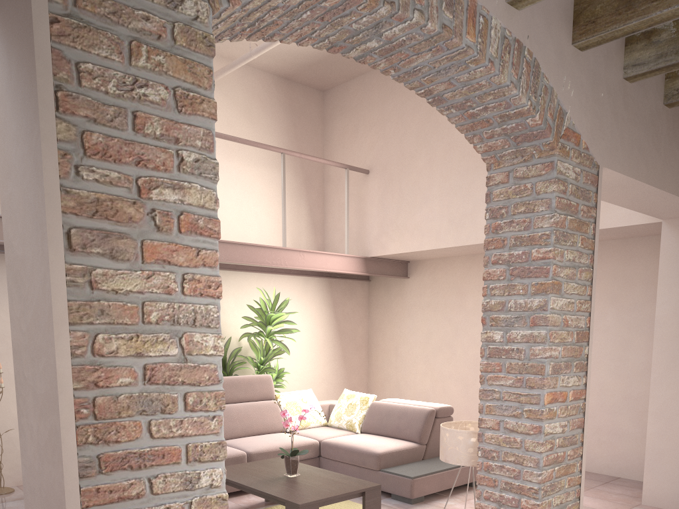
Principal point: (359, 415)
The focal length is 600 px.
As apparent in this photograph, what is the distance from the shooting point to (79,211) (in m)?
1.41

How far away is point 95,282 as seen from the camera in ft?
4.76

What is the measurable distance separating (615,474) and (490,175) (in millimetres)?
3749

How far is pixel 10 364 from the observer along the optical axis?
17.2 ft

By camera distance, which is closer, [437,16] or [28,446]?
[28,446]

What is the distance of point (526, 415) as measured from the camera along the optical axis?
3032 mm

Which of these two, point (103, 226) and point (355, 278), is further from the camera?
point (355, 278)

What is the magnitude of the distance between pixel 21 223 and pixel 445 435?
2.49 meters

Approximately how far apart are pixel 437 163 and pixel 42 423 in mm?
5549

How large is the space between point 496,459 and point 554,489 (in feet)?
1.06

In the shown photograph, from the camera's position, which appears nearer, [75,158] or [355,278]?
[75,158]

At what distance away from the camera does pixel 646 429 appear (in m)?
5.55

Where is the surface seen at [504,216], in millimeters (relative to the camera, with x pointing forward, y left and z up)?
(3015, -728, 997)

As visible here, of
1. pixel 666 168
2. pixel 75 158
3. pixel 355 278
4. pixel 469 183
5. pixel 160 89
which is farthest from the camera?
pixel 355 278

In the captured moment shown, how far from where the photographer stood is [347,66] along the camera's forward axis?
661 cm

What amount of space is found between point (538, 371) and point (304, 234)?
5.07 m

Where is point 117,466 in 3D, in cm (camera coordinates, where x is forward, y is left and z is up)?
(154, 62, -13)

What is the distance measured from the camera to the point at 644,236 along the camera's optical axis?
213 inches

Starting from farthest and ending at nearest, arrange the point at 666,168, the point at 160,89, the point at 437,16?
the point at 666,168
the point at 437,16
the point at 160,89

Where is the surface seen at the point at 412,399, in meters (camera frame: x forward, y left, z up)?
(7.65, -0.67, 0.20)

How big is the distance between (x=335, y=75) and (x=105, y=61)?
6207 millimetres

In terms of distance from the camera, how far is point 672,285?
15.0 feet

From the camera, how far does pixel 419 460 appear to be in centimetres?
540
